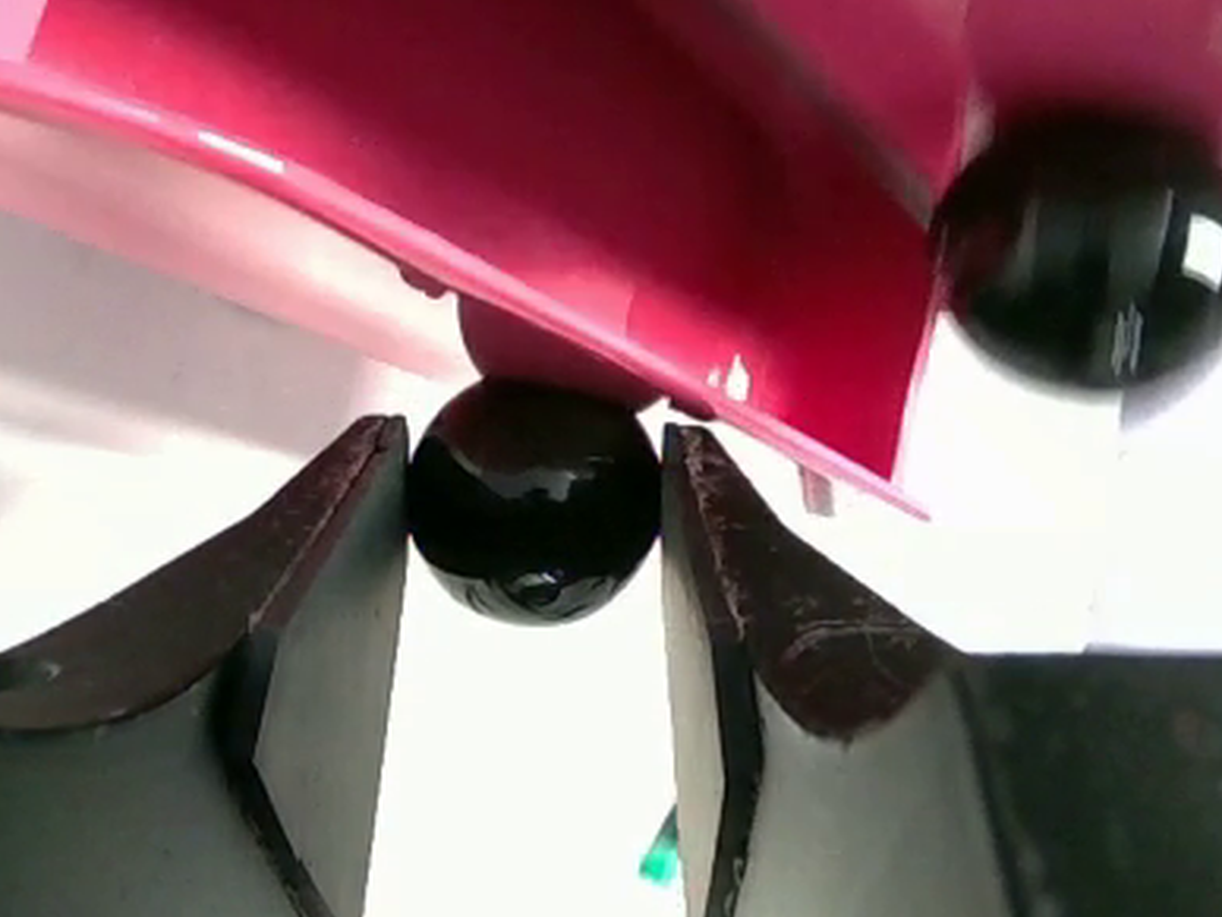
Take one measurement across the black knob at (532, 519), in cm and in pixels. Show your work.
Actual span ~ 2.7 cm
Endpoints: (532, 386), (532, 622)
Apparent span = 622 - 386 = 236 px
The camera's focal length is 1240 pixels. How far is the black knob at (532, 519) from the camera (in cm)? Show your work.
Distance from the camera = focal length * actual span / apparent span = 1240 * 2.7 / 236 = 14.2 cm
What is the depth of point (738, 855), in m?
0.077
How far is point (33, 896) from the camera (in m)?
0.056
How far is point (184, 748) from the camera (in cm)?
6.8
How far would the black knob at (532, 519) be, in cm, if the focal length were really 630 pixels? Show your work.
Distance from the camera = focal length * actual span / apparent span = 630 * 2.7 / 236 = 7.2 cm
